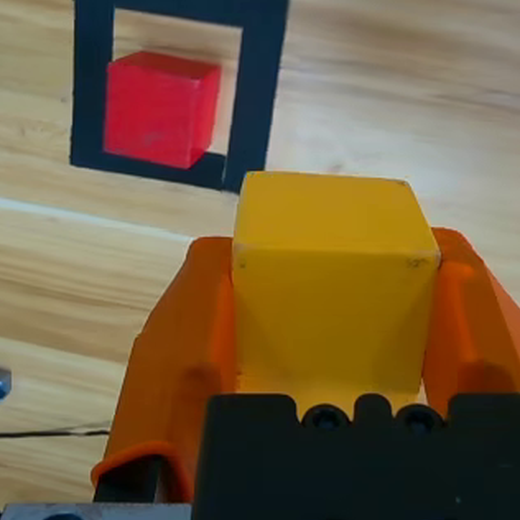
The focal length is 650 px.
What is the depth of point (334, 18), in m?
0.292
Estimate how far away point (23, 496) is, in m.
0.433
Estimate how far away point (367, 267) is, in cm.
12.5
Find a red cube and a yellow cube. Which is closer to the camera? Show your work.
Red cube: pixel (162, 97), depth ≈ 27.4 cm
Yellow cube: pixel (334, 252), depth ≈ 12.3 cm
Comparison: 12.3 < 27.4
Closer: yellow cube
